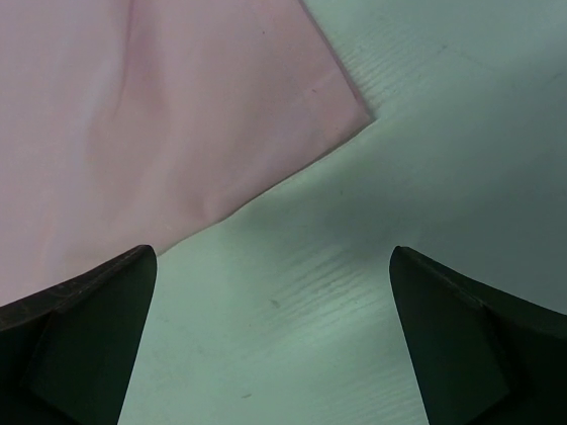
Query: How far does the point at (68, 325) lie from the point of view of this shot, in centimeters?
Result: 8.8 cm
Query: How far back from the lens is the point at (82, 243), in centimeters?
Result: 21.9 cm
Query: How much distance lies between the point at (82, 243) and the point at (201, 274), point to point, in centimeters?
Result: 7.6 cm
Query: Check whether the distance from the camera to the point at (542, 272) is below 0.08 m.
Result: no
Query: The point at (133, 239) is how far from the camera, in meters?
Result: 0.206 m
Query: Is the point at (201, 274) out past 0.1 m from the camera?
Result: yes
